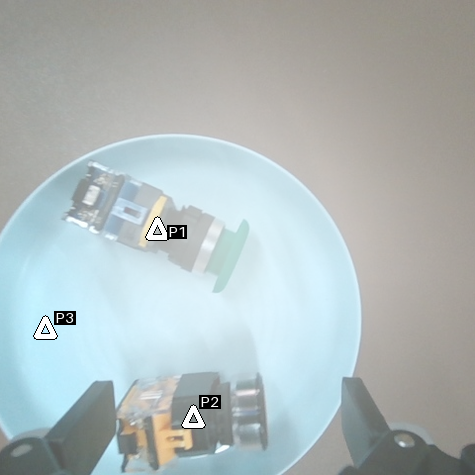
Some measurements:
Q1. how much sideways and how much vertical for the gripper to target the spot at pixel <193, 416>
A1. 1.7 centimetres left, 1.6 centimetres down

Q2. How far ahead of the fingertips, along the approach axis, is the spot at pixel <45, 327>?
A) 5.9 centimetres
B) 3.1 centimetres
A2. B

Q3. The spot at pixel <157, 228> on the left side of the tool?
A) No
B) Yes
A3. B

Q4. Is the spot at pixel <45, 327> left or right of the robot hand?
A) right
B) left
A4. B

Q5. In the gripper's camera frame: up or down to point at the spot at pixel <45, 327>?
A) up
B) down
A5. A

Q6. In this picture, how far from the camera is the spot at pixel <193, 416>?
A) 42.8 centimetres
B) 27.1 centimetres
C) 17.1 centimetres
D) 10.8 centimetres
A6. C

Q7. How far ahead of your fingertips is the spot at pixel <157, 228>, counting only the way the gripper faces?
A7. 1.1 centimetres

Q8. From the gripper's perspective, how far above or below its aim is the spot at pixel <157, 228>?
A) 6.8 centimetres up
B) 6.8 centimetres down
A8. A

